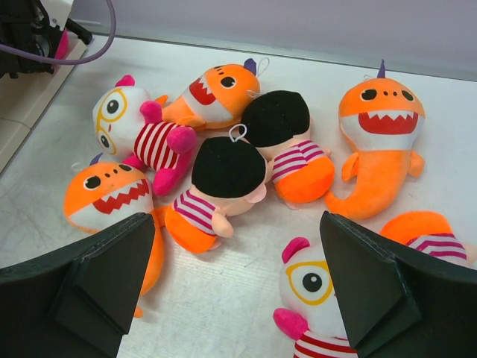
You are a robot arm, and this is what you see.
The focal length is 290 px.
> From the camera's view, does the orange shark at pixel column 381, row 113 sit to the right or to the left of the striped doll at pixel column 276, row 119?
Right.
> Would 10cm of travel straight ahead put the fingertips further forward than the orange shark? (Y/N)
N.
